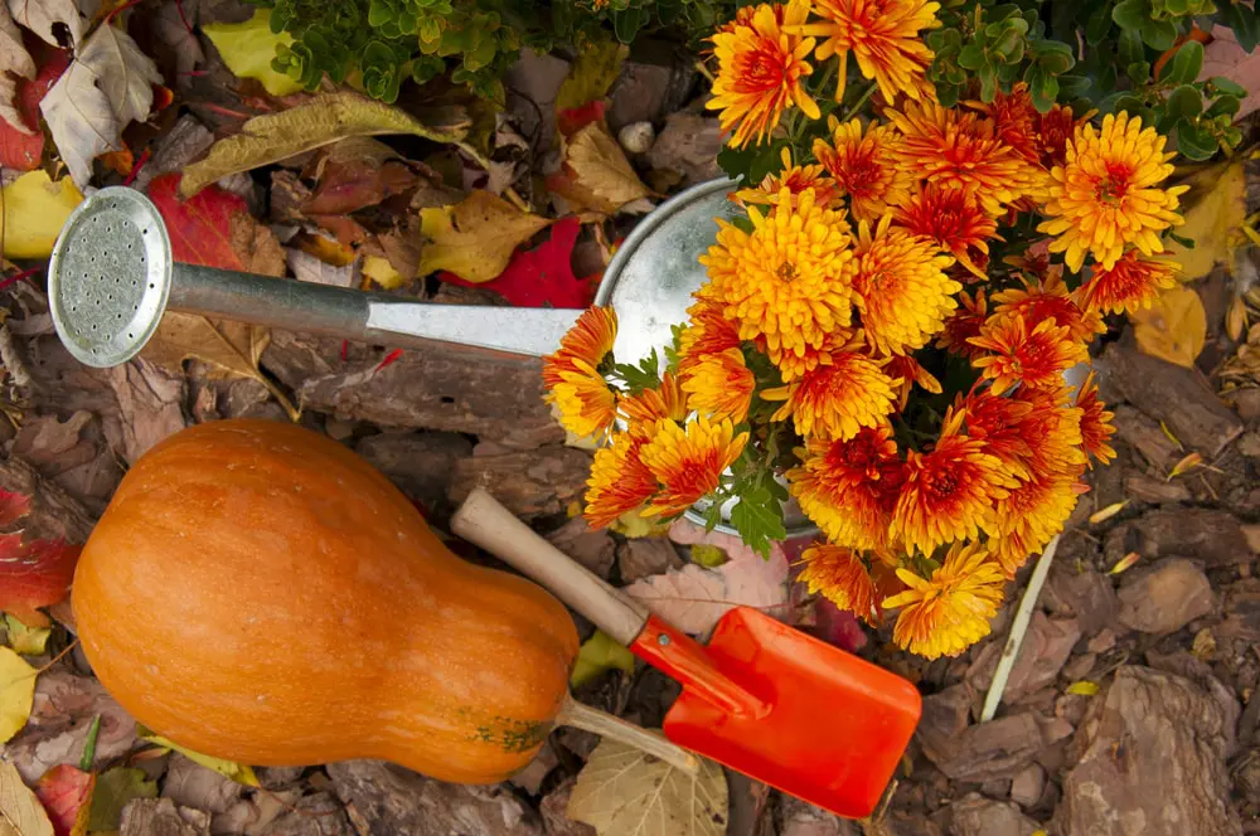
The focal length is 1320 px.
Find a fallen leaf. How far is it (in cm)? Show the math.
Position in the image: (306, 134)
Endpoints: (185, 169), (465, 124)
Size in pixels = √((465 - 185)² + (169 - 124)²) = 284 px
Actual size ≈ 13.9 cm
Distance from the camera = focal length · actual size / size in pixels = 1320 · 13.9 / 284 = 64.6 cm
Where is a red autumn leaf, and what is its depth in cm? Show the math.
Position in the image: (542, 273)
Endpoints: (444, 281), (597, 276)
Size in pixels = √((597 - 444)² + (281 - 276)²) = 153 px
Actual size ≈ 8.3 cm
Distance from the camera = focal length · actual size / size in pixels = 1320 · 8.3 / 153 = 71.6 cm
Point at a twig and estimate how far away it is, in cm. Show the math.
Position in the image: (1018, 632)
Endpoints: (983, 720), (1056, 534)
Size in pixels = √((1056 - 983)² + (720 - 534)²) = 200 px
Actual size ≈ 10.7 cm
Distance from the camera = focal length · actual size / size in pixels = 1320 · 10.7 / 200 = 70.6 cm
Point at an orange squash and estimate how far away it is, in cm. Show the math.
Position in the image: (311, 612)
Endpoints: (92, 533), (561, 703)
Size in pixels = √((561 - 92)² + (703 - 533)²) = 499 px
Actual size ≈ 23.4 cm
Distance from the camera = focal length · actual size / size in pixels = 1320 · 23.4 / 499 = 61.9 cm
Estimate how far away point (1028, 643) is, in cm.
70.8
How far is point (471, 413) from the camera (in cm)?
69.6
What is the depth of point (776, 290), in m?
0.42
